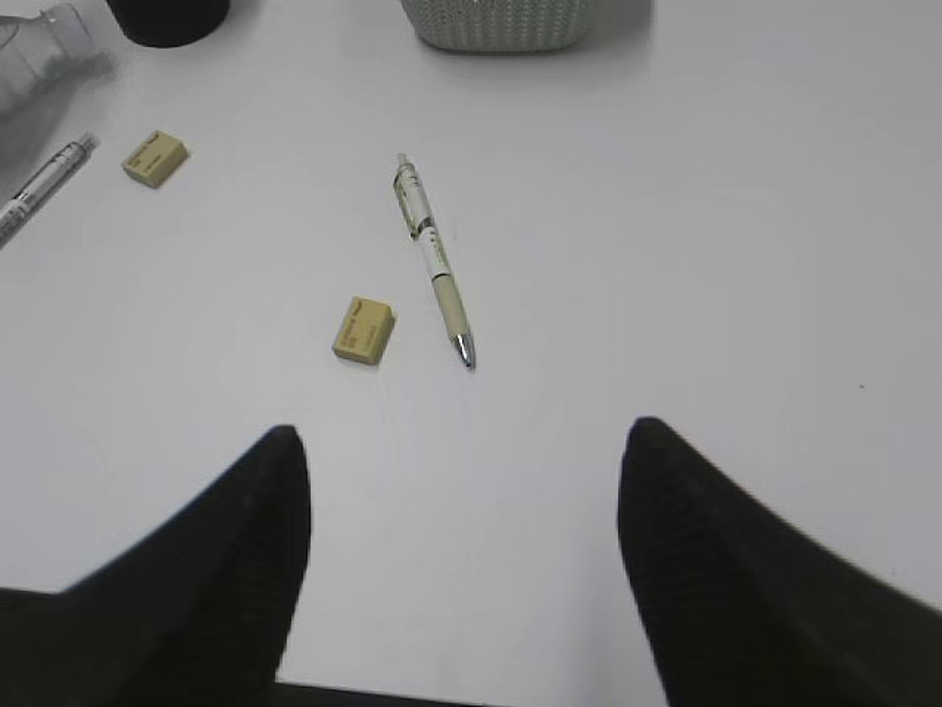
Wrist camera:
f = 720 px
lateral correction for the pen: 0.5 inches to the left
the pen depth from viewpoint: 15.5 inches
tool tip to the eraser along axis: 9.4 inches
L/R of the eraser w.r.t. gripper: left
